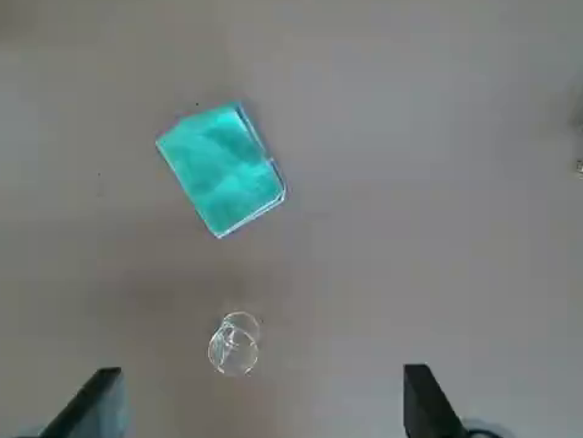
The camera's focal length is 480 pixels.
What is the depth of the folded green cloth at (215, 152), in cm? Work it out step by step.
Physical span ≈ 14.8 cm
Edge pixels: (193, 116), (255, 218)
Span in pixels = sqrt((255 - 193)^2 + (218 - 116)^2) = 119 px
Depth = focal length * physical span / span in pixels = 480 * 14.8 / 119 = 59.7 cm
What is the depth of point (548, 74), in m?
0.601
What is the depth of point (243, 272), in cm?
62.5
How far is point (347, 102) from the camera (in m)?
0.603
